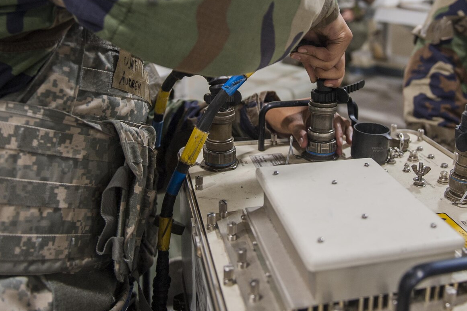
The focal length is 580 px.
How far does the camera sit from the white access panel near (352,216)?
Approx. 613 millimeters.
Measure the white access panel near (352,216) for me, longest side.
Approx. 223 millimeters.
